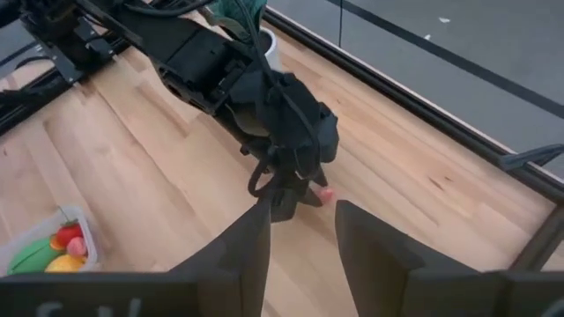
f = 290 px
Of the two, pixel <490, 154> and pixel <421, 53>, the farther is pixel <421, 53>.
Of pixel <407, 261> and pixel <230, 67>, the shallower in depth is pixel <407, 261>.
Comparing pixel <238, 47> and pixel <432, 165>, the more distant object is pixel <432, 165>.
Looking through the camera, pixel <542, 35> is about 163.4 cm away.
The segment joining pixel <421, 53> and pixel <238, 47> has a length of 175.2 cm.
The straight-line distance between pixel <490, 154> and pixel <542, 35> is 182.4 cm.
